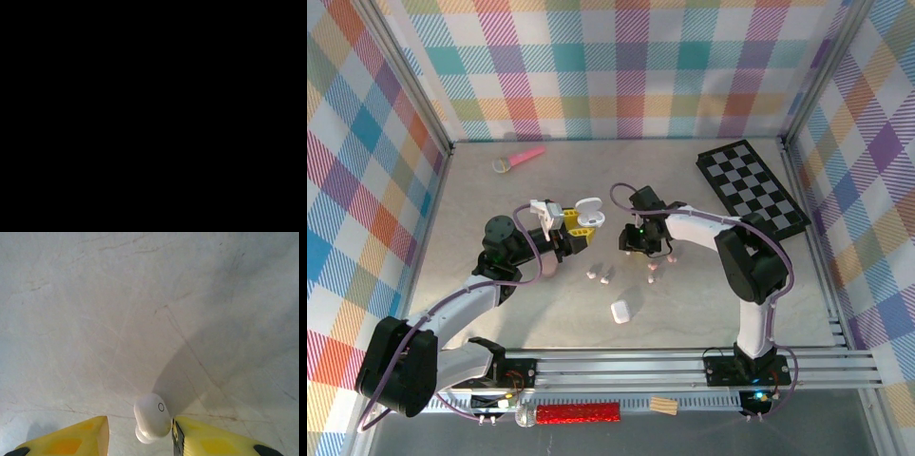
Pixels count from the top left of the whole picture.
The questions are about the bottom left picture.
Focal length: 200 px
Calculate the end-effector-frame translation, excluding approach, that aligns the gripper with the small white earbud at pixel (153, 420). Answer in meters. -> 0.006 right, 0.006 up
